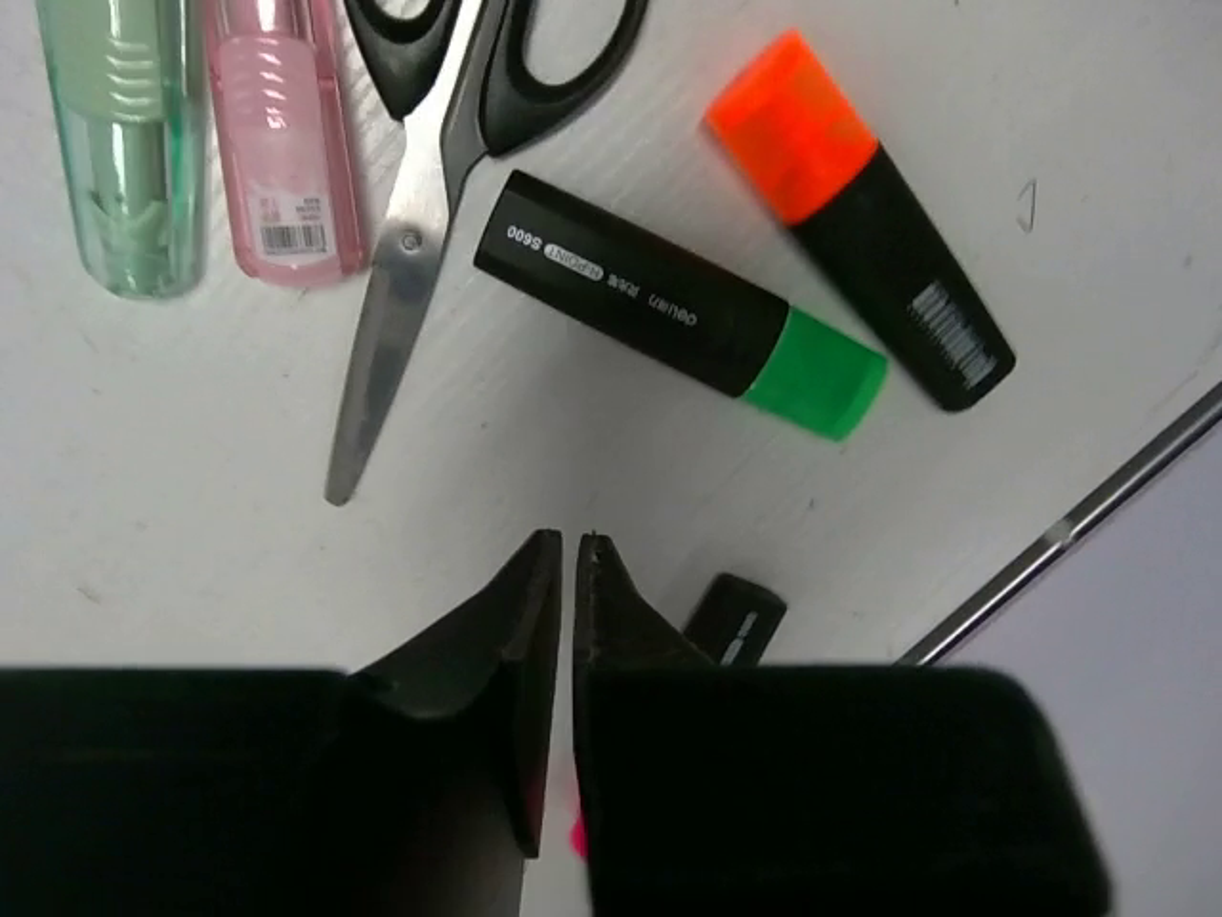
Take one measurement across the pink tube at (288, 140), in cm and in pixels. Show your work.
True size ≈ 2.7 cm
Edge pixels: (219, 150), (346, 132)
Apparent size = sqrt((346 - 219)^2 + (150 - 132)^2) = 128 px
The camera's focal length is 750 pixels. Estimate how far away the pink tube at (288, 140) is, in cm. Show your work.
Distance = focal length * true size / apparent size = 750 * 2.7 / 128 = 15.8 cm
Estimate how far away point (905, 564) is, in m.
0.232
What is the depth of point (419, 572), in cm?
21.1
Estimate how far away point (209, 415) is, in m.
0.186
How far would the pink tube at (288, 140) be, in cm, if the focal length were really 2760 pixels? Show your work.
Distance = focal length * true size / apparent size = 2760 * 2.7 / 128 = 58.2 cm
